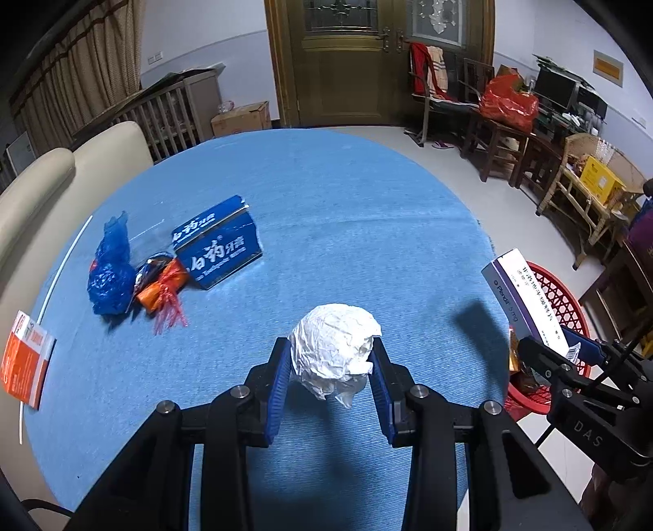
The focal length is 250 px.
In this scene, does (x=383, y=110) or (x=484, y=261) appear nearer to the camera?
(x=484, y=261)

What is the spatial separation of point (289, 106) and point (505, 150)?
1923 millimetres

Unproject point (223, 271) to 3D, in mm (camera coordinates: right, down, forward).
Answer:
(-105, -9, 246)

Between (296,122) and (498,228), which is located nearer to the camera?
(498,228)

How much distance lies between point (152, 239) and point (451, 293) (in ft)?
1.305

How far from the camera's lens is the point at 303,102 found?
1.992m

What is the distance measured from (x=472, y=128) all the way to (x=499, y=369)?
6.713ft

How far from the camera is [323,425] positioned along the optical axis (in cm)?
15.9

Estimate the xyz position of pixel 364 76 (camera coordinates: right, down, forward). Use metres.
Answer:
(0.367, -1.908, 1.770)

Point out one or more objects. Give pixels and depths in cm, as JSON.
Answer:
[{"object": "paper ball", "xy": [333, 351], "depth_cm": 10.4}]

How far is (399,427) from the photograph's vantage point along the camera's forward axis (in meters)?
0.065

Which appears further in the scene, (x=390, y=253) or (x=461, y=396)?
(x=390, y=253)

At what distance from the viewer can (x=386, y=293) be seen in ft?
0.744

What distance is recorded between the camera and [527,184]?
1.477 metres

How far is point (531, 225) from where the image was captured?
1.167m

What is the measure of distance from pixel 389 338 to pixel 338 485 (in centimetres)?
12.2

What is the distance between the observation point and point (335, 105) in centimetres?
203.4

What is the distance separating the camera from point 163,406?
6.2 cm
